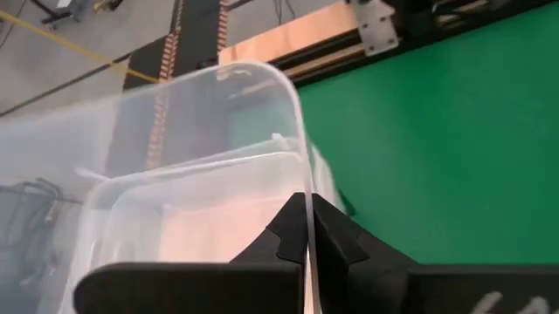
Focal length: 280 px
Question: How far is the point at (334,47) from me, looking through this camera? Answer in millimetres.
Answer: 498 millimetres.

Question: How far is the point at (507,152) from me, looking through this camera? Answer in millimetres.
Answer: 342 millimetres.

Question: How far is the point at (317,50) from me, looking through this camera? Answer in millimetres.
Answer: 508 millimetres.

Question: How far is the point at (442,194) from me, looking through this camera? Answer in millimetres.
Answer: 354 millimetres.

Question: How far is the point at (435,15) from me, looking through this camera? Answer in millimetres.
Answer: 427 millimetres.

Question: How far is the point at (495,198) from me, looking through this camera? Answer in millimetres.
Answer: 329 millimetres.

